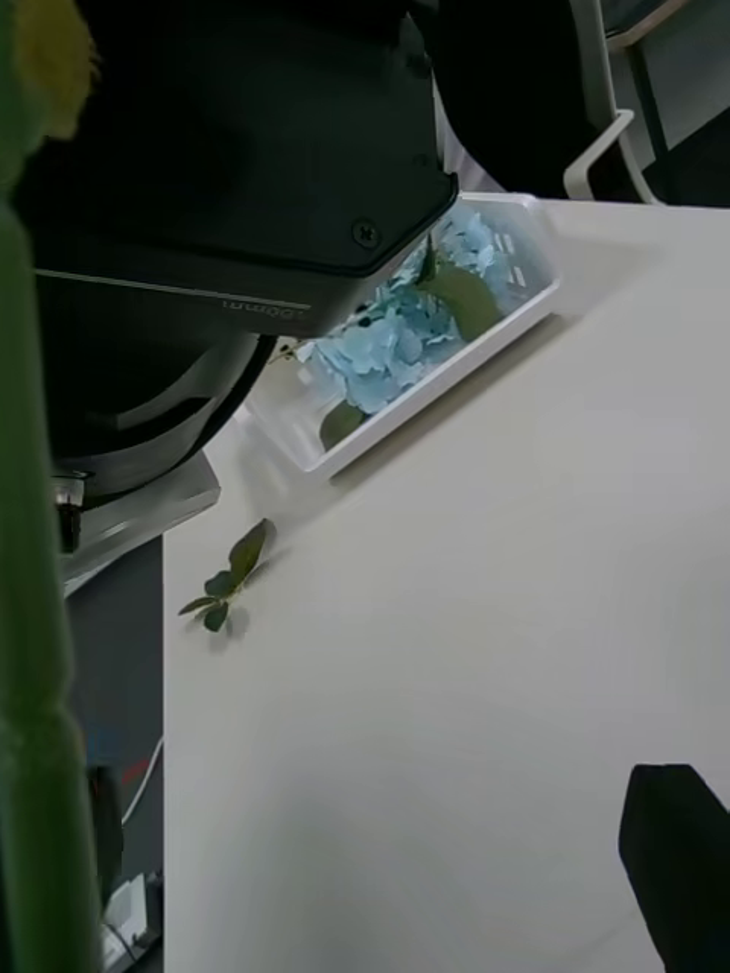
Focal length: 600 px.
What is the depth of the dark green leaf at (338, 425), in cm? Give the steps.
Physical size ≈ 5.5 cm
Endpoints: (323, 441), (356, 408)
Size in pixels = √((356 - 323)² + (441 - 408)²) = 47 px
Depth = focal length × physical size / size in pixels = 600 × 5.5 / 47 = 70.2 cm
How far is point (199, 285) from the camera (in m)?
0.08
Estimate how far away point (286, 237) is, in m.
0.08
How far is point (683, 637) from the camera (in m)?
0.33
